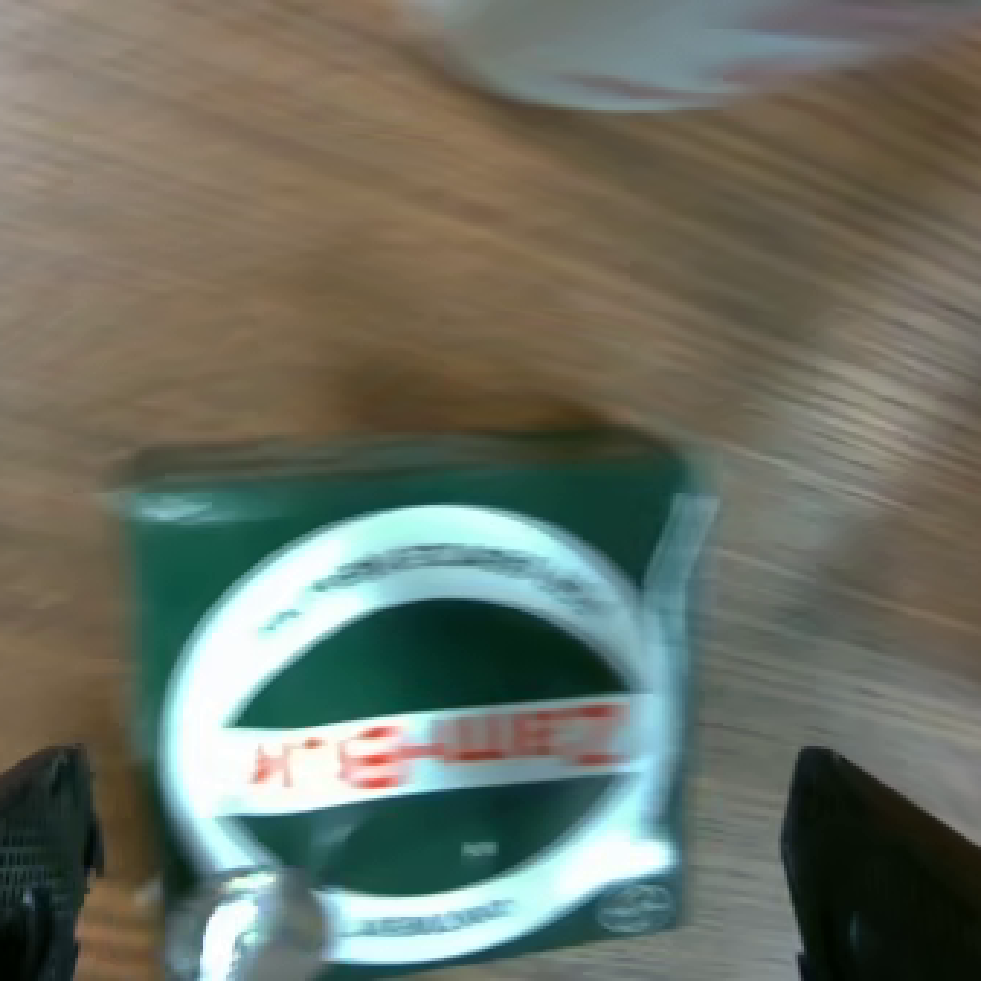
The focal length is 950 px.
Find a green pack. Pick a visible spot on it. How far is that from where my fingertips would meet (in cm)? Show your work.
Where the fingertips would meet: pixel (439, 795), depth ≈ 9.5 cm
Green pack: pixel (407, 718), depth ≈ 10.3 cm
Ahead = object depth - fingertip depth = 10.3 - 9.5 = 0.8 cm
Right of the fingertips ≈ -0.4 cm
Down from the fingertips ≈ -0.6 cm
Total distance = √(ahead² + right² + down²) = √(0.8² + (-0.4)² + (-0.6)²) = 1.1 cm
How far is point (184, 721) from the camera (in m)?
0.099
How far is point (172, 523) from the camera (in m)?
0.096
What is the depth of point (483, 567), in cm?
10.2
